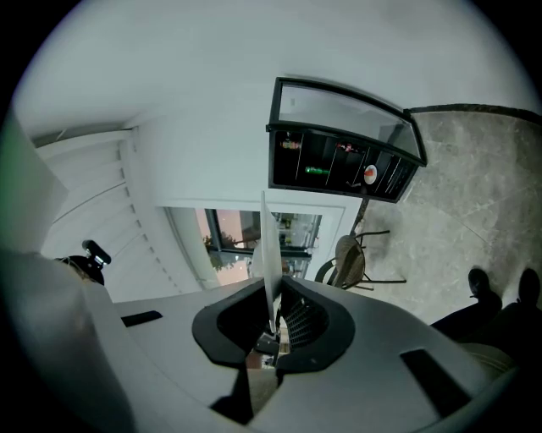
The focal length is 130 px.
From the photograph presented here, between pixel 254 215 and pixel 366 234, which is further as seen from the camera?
pixel 254 215

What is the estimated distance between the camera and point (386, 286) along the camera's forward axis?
2.614ft

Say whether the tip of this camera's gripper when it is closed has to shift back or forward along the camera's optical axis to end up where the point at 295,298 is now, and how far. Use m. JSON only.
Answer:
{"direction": "back", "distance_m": 0.021}

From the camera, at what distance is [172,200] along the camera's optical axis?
1.217 metres

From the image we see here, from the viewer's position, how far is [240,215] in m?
1.648

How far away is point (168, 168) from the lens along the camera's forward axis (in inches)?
41.18

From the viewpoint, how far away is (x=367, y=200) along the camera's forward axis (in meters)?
1.151

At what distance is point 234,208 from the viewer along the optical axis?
124.2 cm

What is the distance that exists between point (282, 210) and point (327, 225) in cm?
56.9

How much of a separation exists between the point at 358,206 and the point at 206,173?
153.4cm

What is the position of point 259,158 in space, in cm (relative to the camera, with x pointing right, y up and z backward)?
(-14.2, 48.0, -100.7)

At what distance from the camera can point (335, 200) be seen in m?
1.165

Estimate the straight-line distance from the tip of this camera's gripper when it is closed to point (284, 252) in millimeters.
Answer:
1887

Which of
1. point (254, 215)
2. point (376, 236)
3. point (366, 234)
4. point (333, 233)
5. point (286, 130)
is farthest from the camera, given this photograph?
point (254, 215)

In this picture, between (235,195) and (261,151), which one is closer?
(261,151)

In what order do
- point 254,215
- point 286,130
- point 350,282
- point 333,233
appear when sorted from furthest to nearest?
point 254,215 > point 333,233 > point 350,282 > point 286,130

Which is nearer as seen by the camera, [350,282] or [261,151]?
[350,282]

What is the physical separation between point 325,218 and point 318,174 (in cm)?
70.5

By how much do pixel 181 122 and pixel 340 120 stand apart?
1.268m

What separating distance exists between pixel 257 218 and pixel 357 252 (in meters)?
1.222

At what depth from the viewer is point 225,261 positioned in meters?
2.024

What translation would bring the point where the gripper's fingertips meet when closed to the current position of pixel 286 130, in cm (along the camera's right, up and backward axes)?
(5.5, 46.2, -43.8)

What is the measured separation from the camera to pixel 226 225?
1729 mm

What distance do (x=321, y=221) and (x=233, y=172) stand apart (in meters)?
1.154

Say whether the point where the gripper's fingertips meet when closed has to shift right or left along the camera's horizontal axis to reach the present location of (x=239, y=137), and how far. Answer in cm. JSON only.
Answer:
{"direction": "left", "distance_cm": 29.7}

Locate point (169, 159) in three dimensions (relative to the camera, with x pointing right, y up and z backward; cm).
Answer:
(-107.2, 56.9, -100.1)

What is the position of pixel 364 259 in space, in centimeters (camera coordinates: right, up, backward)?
(58.5, -28.9, -73.1)
